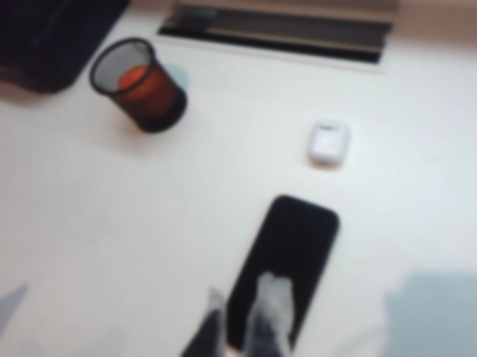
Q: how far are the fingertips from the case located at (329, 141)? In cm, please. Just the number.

41.5

